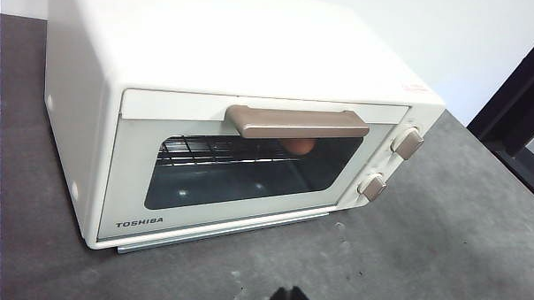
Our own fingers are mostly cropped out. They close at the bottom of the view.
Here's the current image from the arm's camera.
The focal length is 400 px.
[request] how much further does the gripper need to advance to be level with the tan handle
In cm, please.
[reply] 21.6 cm
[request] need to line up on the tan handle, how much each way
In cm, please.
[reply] right 0.6 cm and up 1.9 cm
